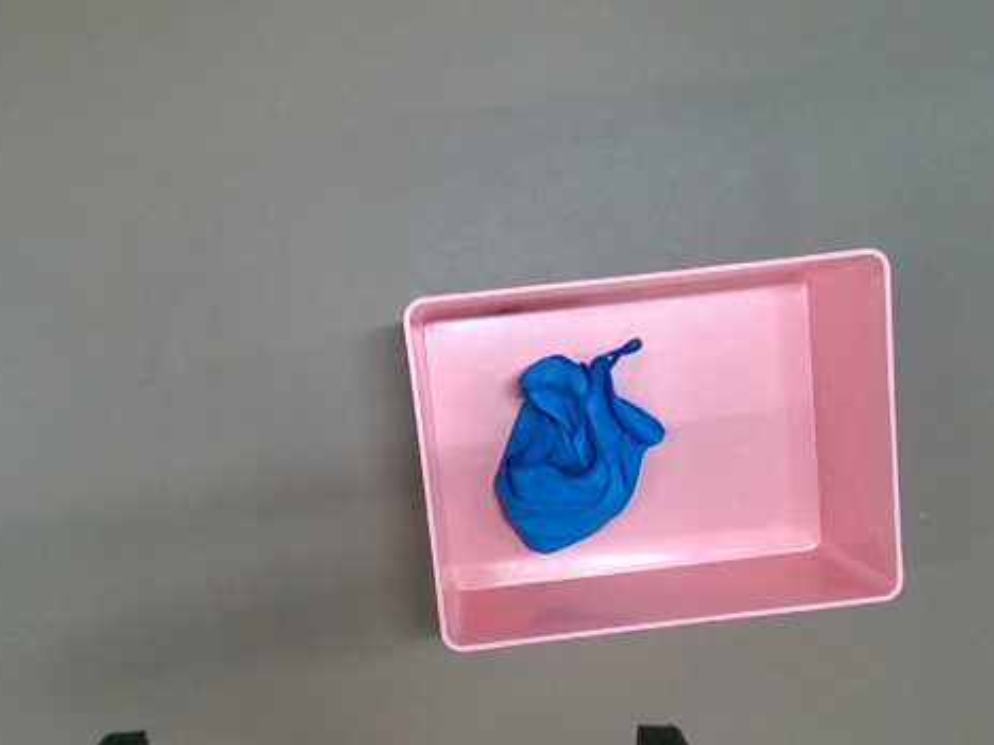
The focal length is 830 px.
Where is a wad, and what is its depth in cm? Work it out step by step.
Position in the image: (572, 453)
Endpoints: (552, 355), (599, 529)
Apparent size = sqrt((599 - 552)^2 + (529 - 355)^2) = 180 px
True size ≈ 13.8 cm
Distance = focal length * true size / apparent size = 830 * 13.8 / 180 = 63.6 cm
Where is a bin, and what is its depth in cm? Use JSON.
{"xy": [655, 620], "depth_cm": 58.1}
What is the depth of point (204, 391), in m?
0.635
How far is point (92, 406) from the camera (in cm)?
63.5
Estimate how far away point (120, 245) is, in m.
0.620
